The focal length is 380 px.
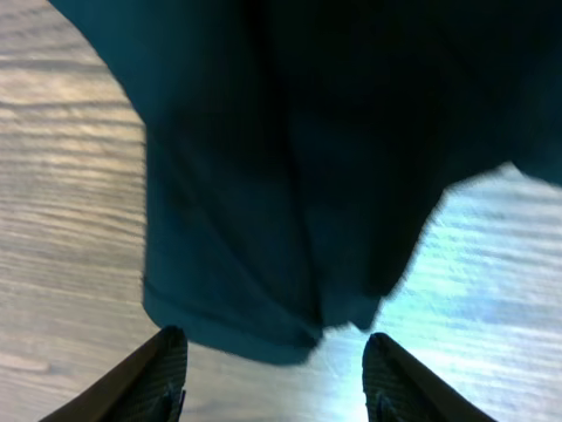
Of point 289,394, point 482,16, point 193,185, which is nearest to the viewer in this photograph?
point 482,16

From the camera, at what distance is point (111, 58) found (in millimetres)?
105

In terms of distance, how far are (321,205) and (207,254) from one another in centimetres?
4.6

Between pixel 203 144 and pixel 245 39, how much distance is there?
1.26 inches

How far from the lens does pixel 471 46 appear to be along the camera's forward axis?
0.274 feet

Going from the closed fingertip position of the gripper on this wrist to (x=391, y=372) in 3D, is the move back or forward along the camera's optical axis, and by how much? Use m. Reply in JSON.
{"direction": "back", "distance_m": 0.020}

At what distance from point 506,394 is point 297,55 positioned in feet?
0.460

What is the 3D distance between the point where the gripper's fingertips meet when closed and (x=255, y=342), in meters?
0.063

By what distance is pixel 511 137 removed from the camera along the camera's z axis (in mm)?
91

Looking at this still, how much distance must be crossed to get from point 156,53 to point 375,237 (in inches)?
3.18

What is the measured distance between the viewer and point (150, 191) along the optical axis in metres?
0.127

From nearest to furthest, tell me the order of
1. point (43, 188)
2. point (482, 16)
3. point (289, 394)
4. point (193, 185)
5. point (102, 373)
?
point (482, 16), point (193, 185), point (43, 188), point (289, 394), point (102, 373)

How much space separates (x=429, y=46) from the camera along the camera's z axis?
8.6cm

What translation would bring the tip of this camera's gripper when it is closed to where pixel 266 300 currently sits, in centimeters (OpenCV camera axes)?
(-0.4, -0.1, 4.3)

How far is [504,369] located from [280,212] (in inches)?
3.86

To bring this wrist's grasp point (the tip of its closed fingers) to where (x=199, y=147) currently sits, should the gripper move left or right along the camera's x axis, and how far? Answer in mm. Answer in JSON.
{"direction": "left", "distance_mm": 22}

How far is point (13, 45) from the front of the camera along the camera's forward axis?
0.111m

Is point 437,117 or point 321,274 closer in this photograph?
point 437,117

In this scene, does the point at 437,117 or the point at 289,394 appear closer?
the point at 437,117

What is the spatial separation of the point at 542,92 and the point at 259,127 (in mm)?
67

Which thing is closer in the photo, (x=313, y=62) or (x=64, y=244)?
(x=313, y=62)

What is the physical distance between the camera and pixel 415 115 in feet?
0.308

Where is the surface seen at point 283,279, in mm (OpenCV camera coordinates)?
(1, 24, 131)

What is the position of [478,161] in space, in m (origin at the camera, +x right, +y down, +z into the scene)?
(0.050, -0.013, 0.097)

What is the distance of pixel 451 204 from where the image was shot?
106 mm

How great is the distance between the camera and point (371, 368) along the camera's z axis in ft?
0.298

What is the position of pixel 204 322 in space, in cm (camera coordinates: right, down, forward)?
(-3.1, 4.5, 15.3)
